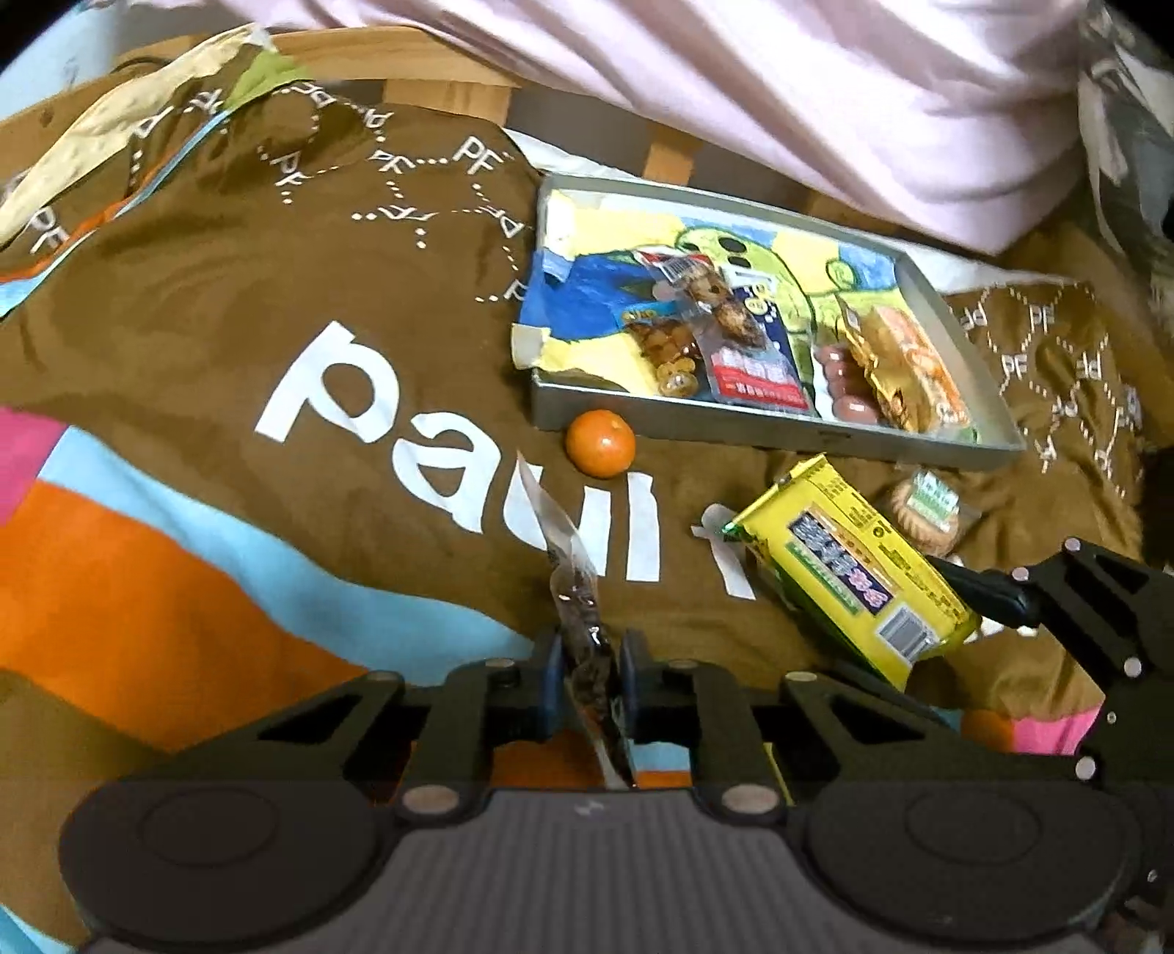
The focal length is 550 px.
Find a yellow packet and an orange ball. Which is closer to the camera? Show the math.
Yellow packet: at (833, 558), depth ~ 19.8 cm
Orange ball: at (601, 442), depth ~ 24.7 cm
Compare the depths: 19.8 < 24.7
Answer: yellow packet
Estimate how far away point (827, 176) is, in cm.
42.5
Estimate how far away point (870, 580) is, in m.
0.189
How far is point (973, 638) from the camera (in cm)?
22.1
